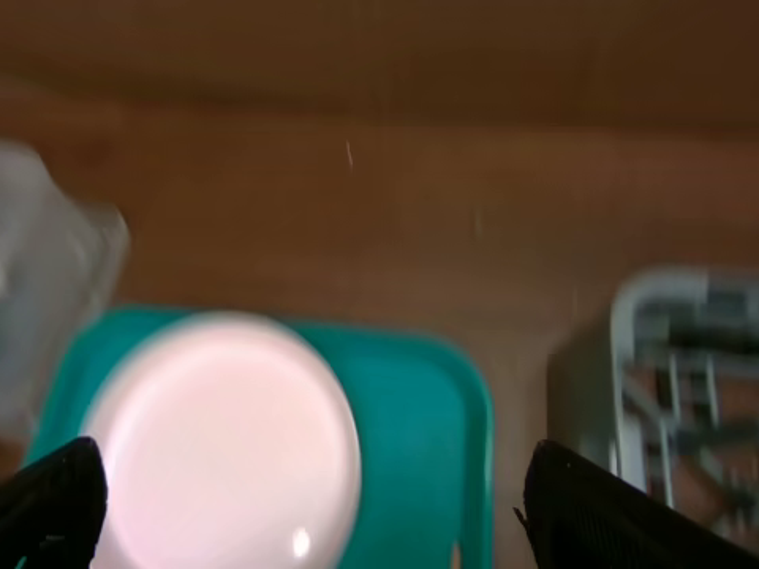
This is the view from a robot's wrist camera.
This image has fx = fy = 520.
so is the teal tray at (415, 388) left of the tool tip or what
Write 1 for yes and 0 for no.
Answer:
0
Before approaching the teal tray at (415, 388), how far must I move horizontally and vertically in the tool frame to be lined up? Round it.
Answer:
6 cm right, 12 cm down
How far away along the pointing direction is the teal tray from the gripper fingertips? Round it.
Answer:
20 cm
